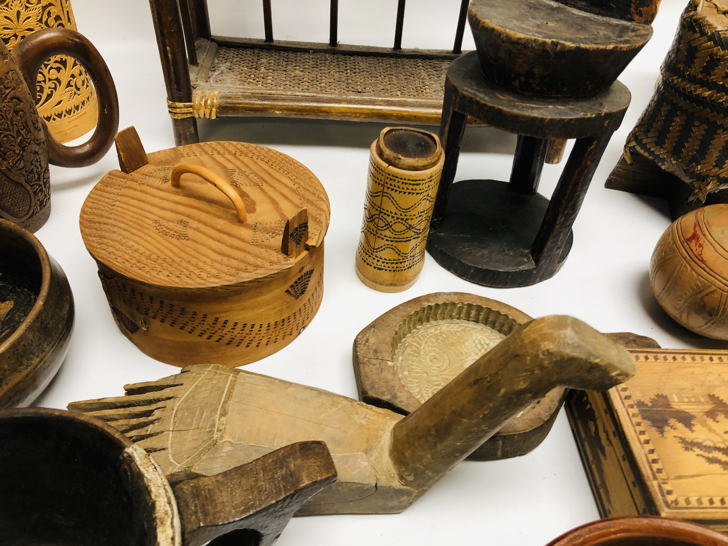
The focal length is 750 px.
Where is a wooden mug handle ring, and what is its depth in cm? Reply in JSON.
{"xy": [101, 85], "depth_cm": 60.1}
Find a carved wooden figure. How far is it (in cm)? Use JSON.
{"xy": [352, 425], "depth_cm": 45.5}
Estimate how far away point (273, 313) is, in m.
0.518
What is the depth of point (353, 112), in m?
0.690
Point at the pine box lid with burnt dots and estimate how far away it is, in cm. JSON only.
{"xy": [209, 249], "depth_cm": 49.1}
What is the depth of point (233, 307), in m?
0.492
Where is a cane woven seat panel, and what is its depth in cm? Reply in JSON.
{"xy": [327, 73], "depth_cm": 75.9}
